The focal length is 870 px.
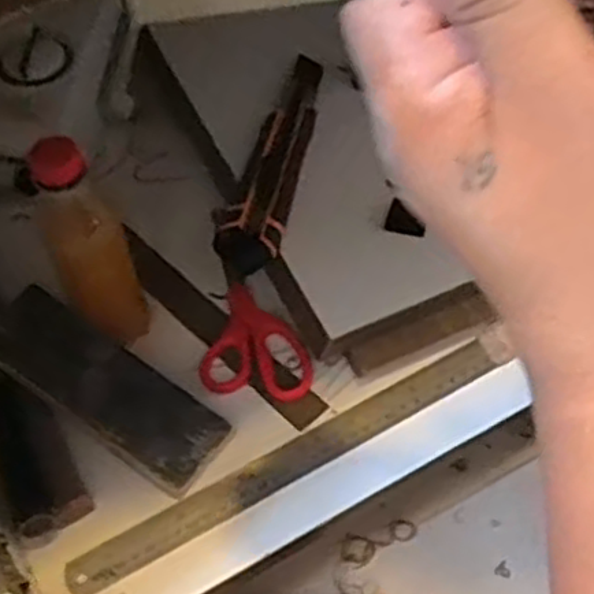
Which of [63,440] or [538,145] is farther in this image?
[63,440]

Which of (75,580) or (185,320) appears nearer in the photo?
(75,580)

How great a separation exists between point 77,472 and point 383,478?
0.20m

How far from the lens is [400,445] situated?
1.867ft

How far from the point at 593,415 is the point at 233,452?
0.41m

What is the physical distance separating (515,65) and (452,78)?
0.061ft

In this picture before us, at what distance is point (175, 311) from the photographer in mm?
664

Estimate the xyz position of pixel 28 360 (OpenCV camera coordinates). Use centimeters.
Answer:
(-17.9, 4.2, 58.0)

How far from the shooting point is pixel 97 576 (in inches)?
21.20

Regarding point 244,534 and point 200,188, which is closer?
point 244,534

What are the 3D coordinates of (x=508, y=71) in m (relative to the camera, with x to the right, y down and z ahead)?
(0.047, -0.050, 0.195)

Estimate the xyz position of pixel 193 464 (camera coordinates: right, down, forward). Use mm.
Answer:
(-67, 108, 558)

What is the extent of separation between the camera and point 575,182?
0.19m

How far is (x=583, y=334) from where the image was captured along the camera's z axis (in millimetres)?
206

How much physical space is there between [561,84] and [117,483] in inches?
18.07

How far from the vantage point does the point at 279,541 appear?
549mm

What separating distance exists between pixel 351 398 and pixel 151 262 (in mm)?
200

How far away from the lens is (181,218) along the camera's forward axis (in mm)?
707

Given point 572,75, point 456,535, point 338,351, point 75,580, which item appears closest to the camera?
point 572,75

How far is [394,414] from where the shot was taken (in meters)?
0.58

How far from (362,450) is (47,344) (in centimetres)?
22.2

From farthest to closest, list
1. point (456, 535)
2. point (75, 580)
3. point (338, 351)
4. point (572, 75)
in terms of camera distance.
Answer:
point (456, 535) → point (338, 351) → point (75, 580) → point (572, 75)

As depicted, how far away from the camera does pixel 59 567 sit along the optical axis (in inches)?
21.45
